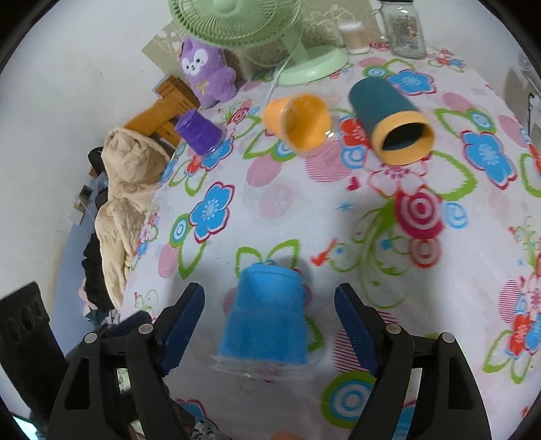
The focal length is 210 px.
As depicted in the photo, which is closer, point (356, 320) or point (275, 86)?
point (356, 320)

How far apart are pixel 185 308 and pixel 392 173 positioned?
0.208 metres

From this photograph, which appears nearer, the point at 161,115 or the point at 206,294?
the point at 206,294

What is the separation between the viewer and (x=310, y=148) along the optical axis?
9.35 inches

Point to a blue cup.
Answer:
[266, 314]

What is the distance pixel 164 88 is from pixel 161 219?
42.9cm

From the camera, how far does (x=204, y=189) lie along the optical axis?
0.322 meters

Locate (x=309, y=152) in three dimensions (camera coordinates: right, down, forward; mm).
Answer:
(50, -97, 240)

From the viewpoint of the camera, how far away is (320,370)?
0.142m

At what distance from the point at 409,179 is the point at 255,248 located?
0.579 feet

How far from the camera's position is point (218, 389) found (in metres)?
0.175

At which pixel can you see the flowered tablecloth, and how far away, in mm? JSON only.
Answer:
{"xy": [270, 210], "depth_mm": 234}

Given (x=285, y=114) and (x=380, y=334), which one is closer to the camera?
(x=380, y=334)

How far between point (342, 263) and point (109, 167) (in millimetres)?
814

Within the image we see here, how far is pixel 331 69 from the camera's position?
11.54 inches

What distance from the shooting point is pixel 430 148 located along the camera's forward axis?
14.7cm

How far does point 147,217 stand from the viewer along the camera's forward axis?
1.298 feet

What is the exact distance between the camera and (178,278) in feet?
0.888

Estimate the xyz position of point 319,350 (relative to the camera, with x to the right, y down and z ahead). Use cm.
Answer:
(4.2, 10.0, 15.1)
